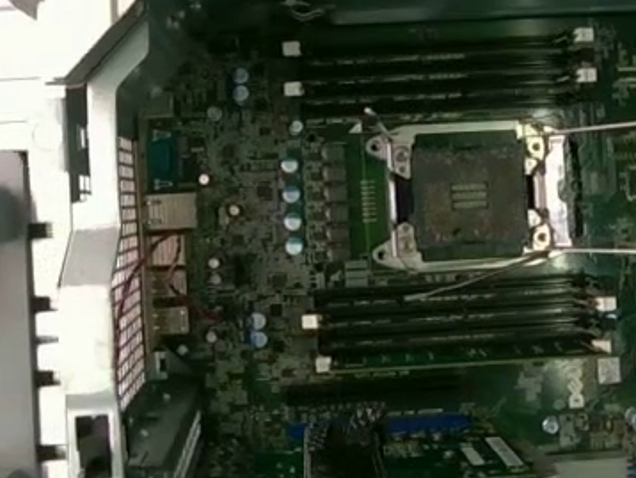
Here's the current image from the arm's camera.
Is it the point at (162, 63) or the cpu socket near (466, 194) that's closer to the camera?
point at (162, 63)
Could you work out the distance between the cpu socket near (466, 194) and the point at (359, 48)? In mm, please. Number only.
93
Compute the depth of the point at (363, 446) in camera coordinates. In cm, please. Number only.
15.0
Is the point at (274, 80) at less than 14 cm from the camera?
no
